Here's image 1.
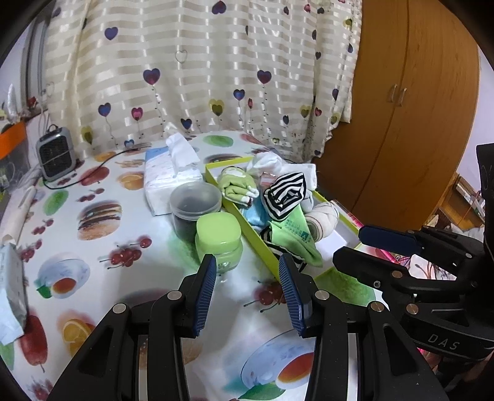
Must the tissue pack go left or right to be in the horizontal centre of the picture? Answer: Right.
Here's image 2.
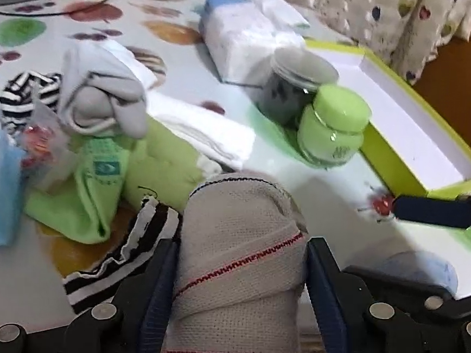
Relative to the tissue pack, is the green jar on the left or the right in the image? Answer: Right.
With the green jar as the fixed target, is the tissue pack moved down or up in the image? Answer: Down.
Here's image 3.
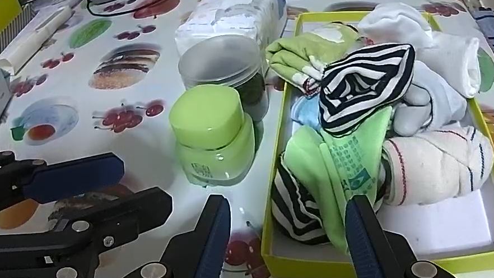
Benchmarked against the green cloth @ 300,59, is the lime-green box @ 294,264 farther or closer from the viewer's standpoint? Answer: Closer.
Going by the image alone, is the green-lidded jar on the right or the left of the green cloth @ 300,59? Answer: Left.
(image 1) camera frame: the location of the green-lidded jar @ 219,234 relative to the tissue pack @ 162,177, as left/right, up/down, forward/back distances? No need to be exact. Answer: Right: 9 centimeters, then down: 7 centimeters, then back: 6 centimeters.
